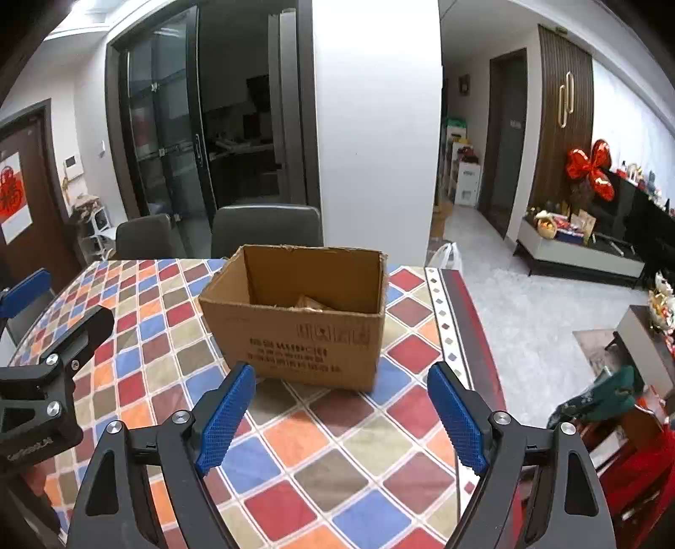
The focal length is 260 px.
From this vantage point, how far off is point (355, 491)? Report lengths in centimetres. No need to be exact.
Close to 24 cm.
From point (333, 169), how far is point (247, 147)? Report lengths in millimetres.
The distance is about 2324 mm.
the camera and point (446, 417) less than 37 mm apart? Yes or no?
no
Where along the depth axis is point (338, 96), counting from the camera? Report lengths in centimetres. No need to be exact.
Maybe 96 cm.
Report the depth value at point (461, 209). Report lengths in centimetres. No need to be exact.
Close to 297 cm.
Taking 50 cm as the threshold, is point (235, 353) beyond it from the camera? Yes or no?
no
